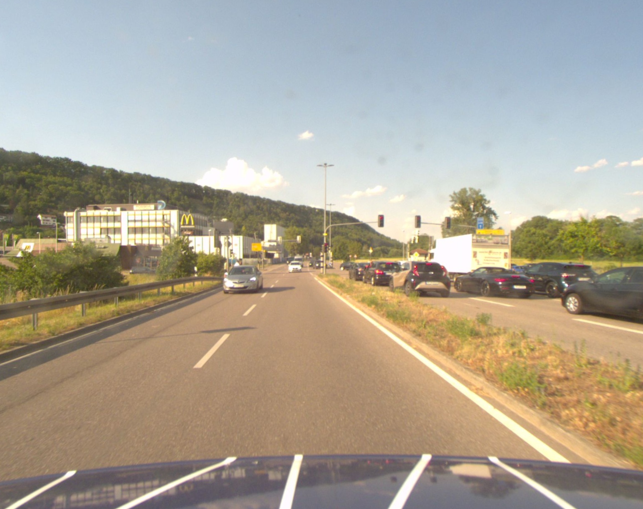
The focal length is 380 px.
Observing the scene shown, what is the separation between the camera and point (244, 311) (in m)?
12.8

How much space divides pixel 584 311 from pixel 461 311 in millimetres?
3161

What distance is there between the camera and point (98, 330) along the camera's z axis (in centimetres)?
923

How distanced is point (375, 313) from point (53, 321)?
9489 millimetres

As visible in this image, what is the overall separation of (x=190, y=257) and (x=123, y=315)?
71.1 feet

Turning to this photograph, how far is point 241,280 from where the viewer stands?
18.8m

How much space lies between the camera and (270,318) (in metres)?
11.1

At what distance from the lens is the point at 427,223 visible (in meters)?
41.5

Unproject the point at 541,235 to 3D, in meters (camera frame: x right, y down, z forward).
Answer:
(44.77, -3.66, 81.31)

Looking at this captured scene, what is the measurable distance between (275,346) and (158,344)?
261 cm

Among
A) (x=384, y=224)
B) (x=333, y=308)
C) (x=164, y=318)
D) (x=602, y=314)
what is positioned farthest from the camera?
(x=384, y=224)

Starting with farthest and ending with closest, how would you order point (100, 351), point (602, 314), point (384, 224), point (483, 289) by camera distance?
point (384, 224), point (483, 289), point (602, 314), point (100, 351)

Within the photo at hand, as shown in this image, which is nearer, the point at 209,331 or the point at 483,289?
the point at 209,331

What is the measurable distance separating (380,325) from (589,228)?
59.9 metres

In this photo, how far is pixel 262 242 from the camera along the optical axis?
68630 mm

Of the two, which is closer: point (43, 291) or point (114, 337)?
point (114, 337)

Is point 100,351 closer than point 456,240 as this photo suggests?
Yes

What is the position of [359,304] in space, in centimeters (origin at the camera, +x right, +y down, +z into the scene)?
(121, 166, 1268)

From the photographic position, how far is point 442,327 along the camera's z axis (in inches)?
335

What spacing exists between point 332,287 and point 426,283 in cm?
726

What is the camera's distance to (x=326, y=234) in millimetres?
40870

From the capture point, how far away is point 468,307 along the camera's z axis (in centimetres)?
1337

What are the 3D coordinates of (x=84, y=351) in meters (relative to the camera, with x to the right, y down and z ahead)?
(-4.76, 1.93, 7.19)
